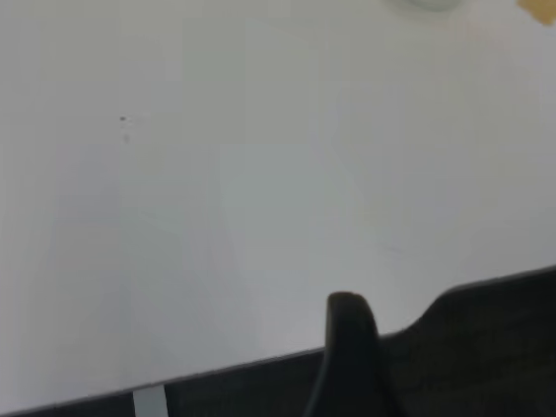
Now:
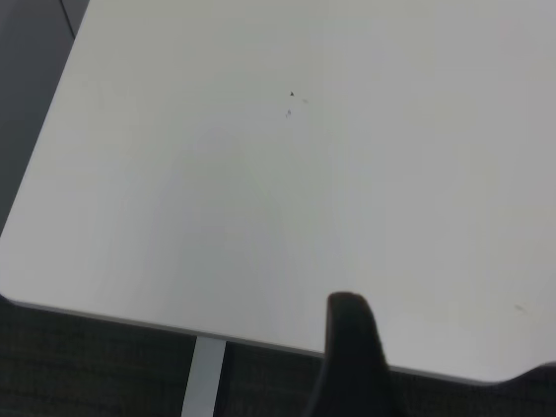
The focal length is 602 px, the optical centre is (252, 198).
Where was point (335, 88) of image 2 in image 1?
[160, 100]
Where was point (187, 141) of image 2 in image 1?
[26, 205]
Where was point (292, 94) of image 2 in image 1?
[123, 118]
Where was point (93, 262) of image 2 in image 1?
out of view
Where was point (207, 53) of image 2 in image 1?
[16, 106]
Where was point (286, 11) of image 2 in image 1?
[83, 37]
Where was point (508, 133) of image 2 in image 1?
[333, 92]
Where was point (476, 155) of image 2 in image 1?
[312, 122]
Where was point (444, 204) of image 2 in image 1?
[299, 179]
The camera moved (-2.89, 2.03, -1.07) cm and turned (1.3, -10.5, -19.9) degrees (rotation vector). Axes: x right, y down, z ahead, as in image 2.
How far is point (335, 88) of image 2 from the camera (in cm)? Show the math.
In image 1: (160, 100)
Lens distortion: small
With the camera's turn undone = (160, 100) rotated by (-1.3, 10.5, 19.9) degrees = (305, 108)
Shift in x = 305 - 335 = -30 px
Pixels from centre = 305 - 252 = 53 px
Depth = (focal length · move right - pixels from centre · move ahead) / shift = (602 · (-2.89) - 53 · (-1.07)) / (-30) = (-1739.78 - (-56.71)) / (-30) = -1683.07 / (-30) = 56.1 cm
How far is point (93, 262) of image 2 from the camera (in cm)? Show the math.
In image 1: out of view, so can't triangulate
Estimated depth ≈ 49.2 cm
